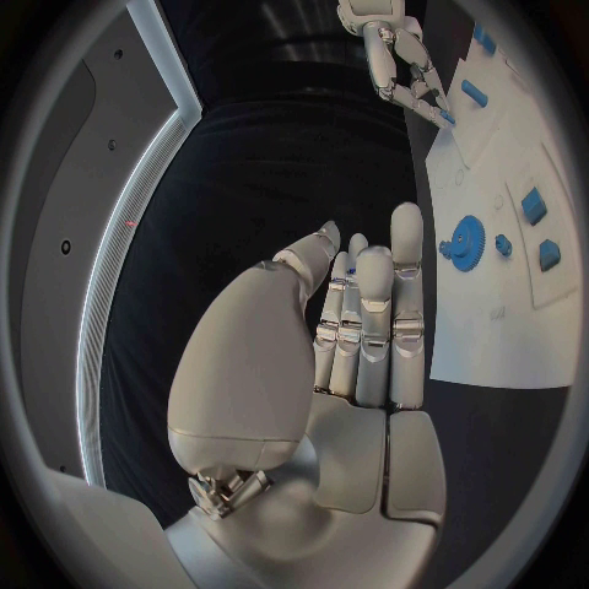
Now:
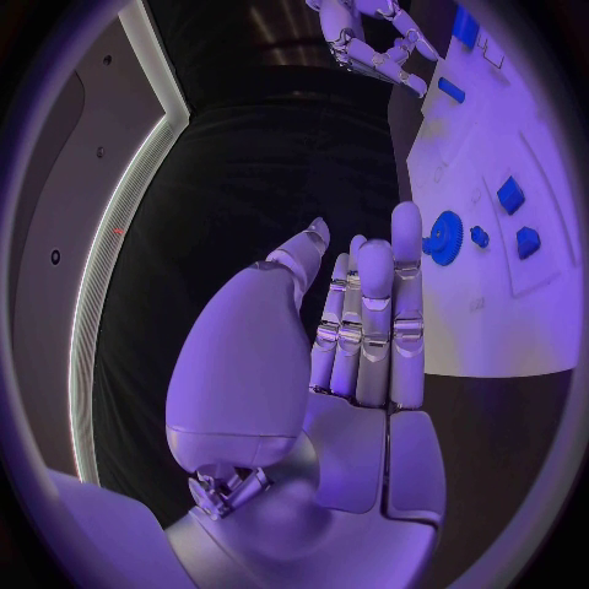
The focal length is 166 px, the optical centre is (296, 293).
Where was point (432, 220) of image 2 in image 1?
[454, 224]
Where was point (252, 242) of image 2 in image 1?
[264, 238]
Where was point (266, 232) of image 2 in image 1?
[279, 228]
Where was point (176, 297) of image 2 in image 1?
[185, 291]
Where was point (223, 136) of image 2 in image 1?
[236, 131]
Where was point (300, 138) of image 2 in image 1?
[313, 134]
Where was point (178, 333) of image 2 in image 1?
[187, 326]
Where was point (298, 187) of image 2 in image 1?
[312, 184]
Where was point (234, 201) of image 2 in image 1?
[247, 197]
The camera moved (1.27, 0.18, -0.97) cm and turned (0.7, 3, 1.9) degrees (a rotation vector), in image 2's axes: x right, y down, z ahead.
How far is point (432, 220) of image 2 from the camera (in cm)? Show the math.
Same point in image 1: (454, 224)
Lens distortion: too large to triangulate
Depth ~ 20.4 cm
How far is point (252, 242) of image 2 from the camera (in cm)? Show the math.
Same point in image 1: (264, 238)
Lens distortion: too large to triangulate
Depth ~ 71.2 cm
